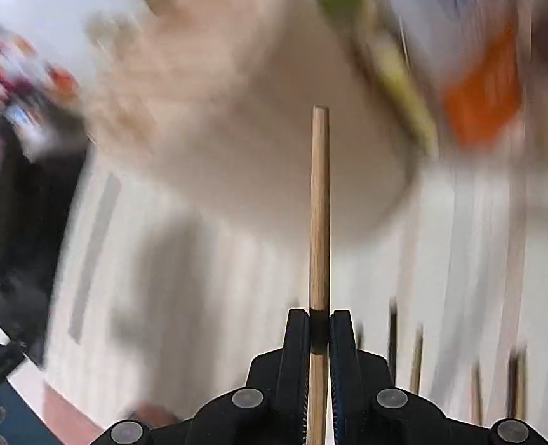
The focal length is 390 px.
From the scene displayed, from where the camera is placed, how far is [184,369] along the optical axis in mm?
391

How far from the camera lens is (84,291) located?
533 millimetres

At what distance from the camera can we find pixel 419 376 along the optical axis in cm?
26.8

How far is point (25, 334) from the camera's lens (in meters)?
0.620

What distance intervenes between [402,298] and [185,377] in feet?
0.796

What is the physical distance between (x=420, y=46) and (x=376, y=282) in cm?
18.9

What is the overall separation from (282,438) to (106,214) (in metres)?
0.548

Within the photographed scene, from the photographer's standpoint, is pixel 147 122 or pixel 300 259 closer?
pixel 147 122

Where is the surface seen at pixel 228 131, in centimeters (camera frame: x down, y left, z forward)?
(-4.0, 2.1, 17.0)

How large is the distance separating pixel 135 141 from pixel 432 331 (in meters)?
0.243

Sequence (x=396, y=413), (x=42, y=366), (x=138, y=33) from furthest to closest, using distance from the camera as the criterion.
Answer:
(x=42, y=366) → (x=138, y=33) → (x=396, y=413)

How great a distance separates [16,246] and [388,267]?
578 mm

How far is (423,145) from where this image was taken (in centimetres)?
29.3

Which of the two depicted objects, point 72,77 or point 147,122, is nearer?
point 147,122

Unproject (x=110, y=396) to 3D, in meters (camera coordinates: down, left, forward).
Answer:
(0.224, 0.219, 0.446)

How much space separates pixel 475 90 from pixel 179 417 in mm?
408

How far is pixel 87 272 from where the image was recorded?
0.542 meters

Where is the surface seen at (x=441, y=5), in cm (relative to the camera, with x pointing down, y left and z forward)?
(-11.5, -8.5, 16.9)

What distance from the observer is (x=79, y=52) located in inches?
19.35

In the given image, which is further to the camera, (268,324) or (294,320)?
(268,324)

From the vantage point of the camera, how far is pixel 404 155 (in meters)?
0.292

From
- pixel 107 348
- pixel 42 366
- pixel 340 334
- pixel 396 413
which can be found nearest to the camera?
pixel 396 413

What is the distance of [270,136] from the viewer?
0.184 meters
